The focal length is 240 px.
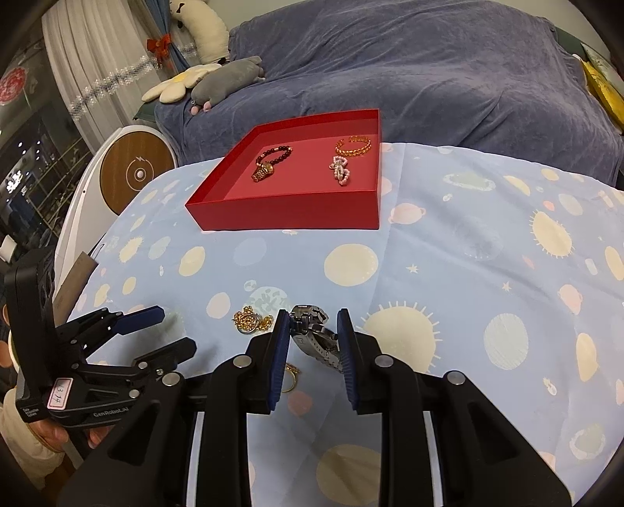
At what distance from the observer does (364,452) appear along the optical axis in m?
0.118

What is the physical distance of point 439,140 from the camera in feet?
2.078

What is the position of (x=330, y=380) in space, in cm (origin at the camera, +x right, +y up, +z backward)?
(1.4, -9.4, -16.0)

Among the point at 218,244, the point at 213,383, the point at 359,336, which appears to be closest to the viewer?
the point at 213,383

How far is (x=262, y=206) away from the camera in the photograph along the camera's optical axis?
250 mm

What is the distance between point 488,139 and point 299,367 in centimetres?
82.8

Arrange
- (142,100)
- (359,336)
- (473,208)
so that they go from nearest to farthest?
(359,336) → (473,208) → (142,100)

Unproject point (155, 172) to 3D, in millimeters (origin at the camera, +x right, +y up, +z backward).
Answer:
(-797, 411, -984)

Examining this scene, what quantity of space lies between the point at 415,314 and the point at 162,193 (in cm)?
54.9

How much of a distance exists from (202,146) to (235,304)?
3.552 feet

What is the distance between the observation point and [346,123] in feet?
1.224

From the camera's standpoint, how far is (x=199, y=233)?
12.46 inches

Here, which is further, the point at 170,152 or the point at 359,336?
the point at 170,152

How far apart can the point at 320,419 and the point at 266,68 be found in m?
1.554

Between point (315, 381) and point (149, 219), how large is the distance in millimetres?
439

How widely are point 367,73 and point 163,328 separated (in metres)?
0.975

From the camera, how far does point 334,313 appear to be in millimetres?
195

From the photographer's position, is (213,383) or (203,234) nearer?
(213,383)

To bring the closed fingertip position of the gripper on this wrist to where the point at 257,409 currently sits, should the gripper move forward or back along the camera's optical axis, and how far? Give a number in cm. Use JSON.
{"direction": "back", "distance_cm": 6.4}

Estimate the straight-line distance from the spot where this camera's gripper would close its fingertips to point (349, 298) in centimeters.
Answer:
7.7

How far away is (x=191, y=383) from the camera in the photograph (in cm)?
7.0

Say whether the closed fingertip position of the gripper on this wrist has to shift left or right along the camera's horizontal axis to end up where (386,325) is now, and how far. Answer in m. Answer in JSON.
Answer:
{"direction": "right", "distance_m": 0.057}

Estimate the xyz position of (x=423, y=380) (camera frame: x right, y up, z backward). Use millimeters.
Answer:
(40, -46, -71)

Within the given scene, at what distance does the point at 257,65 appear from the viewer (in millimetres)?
1022

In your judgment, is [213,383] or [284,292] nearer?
[213,383]

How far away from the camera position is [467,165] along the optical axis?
0.264 meters

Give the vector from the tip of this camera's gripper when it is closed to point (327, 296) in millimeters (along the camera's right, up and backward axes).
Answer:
(12, -1, -78)
